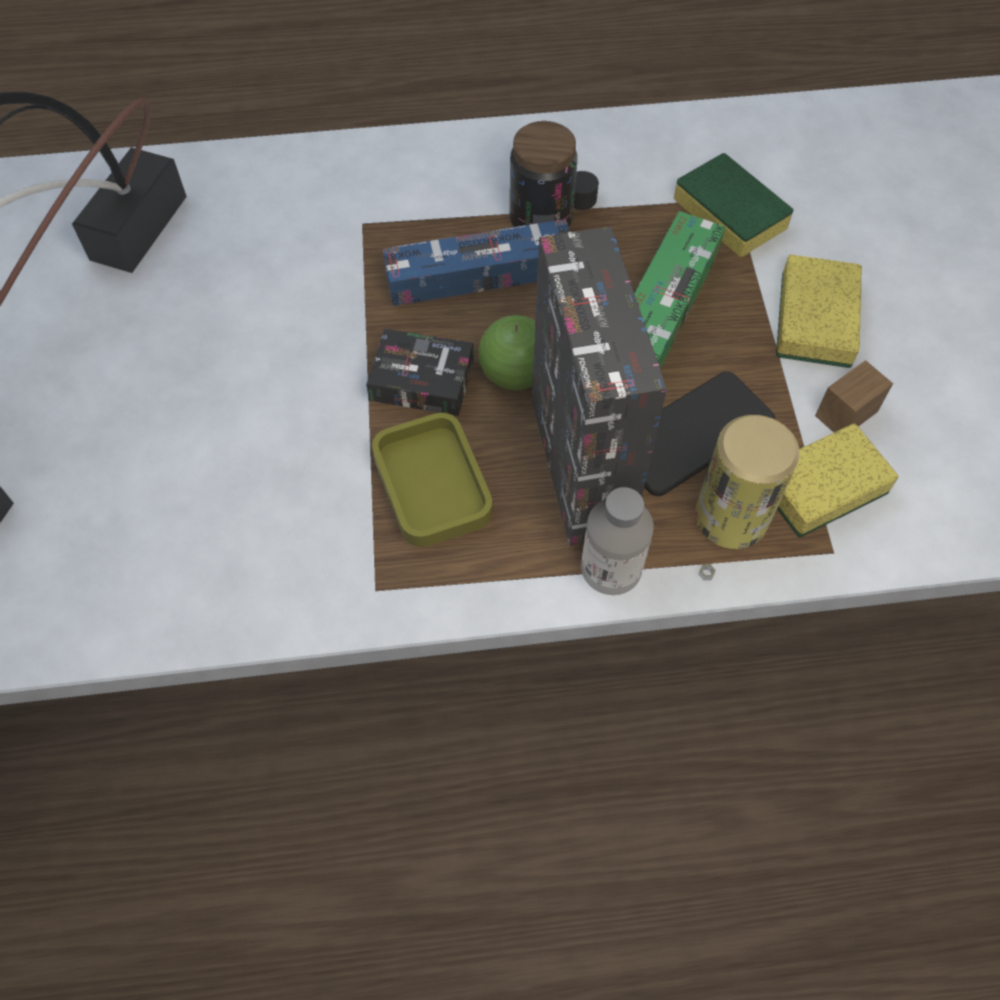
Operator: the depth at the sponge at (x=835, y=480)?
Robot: 94.4 cm
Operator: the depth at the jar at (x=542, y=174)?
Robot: 105.1 cm
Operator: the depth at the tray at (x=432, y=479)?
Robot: 97.6 cm
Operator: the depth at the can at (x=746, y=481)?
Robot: 84.3 cm
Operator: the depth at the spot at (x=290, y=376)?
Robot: 103.9 cm
